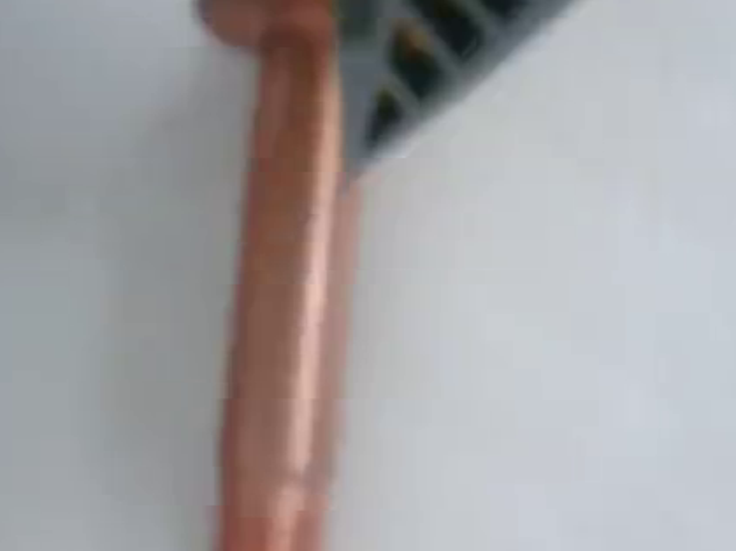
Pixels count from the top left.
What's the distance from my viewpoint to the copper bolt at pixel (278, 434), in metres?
0.128 metres

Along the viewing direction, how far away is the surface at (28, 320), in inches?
5.2 inches

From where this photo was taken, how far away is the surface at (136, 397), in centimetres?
13.7 centimetres

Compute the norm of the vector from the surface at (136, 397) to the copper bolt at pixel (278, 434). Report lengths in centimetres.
2.8 centimetres

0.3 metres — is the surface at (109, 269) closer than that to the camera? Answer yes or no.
yes

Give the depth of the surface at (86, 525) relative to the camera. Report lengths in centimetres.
13.7 centimetres

